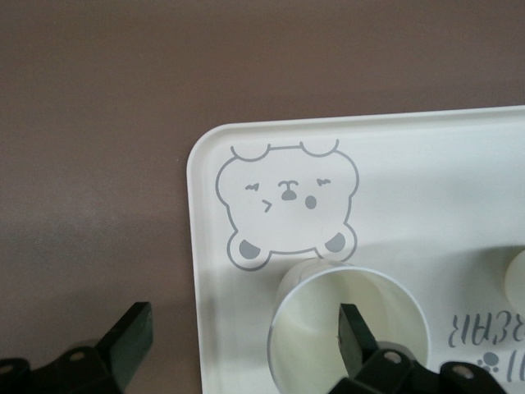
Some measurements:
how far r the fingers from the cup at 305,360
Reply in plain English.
Straight-line range from the fingertips to the cup at 305,360: 2.8 inches.
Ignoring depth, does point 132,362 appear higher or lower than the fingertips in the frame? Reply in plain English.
In the frame, point 132,362 appears lower than the fingertips.
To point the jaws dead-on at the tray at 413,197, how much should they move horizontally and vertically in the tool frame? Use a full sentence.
Centering the claw on the tray means moving it 4.7 inches to the right and 2.3 inches up.
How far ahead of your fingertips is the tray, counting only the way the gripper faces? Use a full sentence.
Ignoring sideways offset, the tray is ahead of the fingertips along the gripper's axis by 2.9 inches.
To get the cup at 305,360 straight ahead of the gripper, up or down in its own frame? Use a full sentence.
In the gripper's own frame, pointing straight at the cup at 305,360 requires the gripper to move down.
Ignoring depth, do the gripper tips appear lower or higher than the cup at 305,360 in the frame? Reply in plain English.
In the frame, the gripper tips appear higher than the cup at 305,360.
